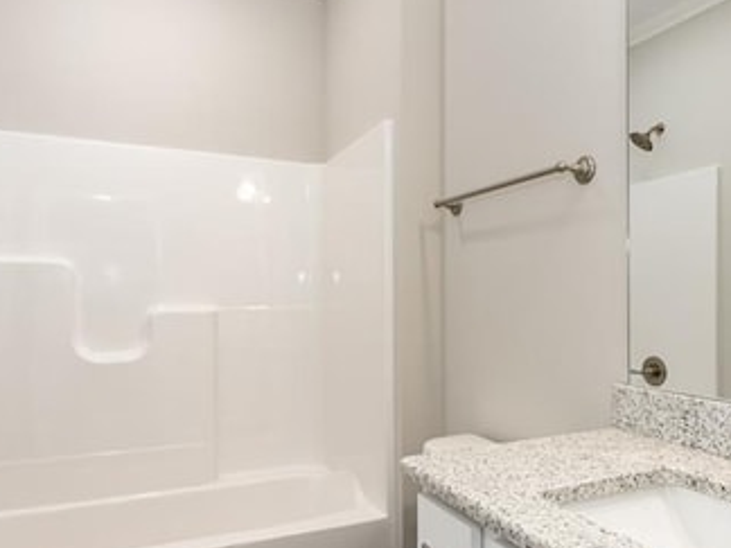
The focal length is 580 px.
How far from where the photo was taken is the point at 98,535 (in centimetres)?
221

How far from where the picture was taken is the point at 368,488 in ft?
6.80

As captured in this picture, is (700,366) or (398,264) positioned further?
(398,264)

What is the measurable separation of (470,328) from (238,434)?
123 centimetres

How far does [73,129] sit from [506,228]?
5.89 ft

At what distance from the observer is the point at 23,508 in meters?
2.19

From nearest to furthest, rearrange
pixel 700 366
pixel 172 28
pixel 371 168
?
pixel 700 366 → pixel 371 168 → pixel 172 28

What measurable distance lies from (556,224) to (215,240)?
158cm

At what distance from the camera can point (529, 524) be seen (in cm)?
73

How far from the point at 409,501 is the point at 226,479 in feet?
2.97

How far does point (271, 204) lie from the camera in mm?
2677

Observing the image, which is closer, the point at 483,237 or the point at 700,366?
the point at 700,366

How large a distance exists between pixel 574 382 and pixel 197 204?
5.86ft

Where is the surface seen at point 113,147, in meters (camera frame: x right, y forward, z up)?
(-1.02, 2.46, 0.51)

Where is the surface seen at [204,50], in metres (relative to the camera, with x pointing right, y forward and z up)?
(-0.69, 2.62, 0.96)

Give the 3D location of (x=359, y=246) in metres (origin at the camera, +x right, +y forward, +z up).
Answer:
(-0.01, 2.25, 0.10)

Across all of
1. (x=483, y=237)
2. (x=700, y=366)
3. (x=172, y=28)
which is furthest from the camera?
(x=172, y=28)

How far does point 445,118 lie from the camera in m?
2.02

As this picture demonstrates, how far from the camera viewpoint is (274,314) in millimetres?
2635

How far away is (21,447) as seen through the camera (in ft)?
7.31

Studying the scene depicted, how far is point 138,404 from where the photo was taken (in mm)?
2385

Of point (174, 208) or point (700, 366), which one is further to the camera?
point (174, 208)

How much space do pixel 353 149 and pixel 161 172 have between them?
0.83 metres
